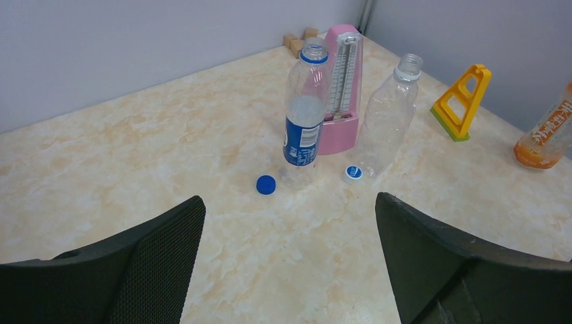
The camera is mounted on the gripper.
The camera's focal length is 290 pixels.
Prompt: Depth to the spot at pixel (463, 181), please. Report lengths in centimeters. Format: JSON
Response: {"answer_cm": 50.7}

Prompt: Depth to the spot at pixel (388, 206), please. Report lengths in centimeters. Format: JSON
Response: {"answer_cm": 13.1}

Prompt: Depth to the spot at pixel (208, 225), please. Report lengths in centimeters. Format: JSON
Response: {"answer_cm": 41.4}

Prompt: Depth to the spot at pixel (349, 98), please. Report lengths in centimeters. Format: JSON
Response: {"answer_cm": 47.4}

Prompt: Depth to the spot at pixel (110, 171), please. Report lengths in centimeters. Format: JSON
Response: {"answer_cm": 45.8}

Prompt: Depth to the spot at pixel (326, 78), please. Report lengths in centimeters. Format: JSON
Response: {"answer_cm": 32.5}

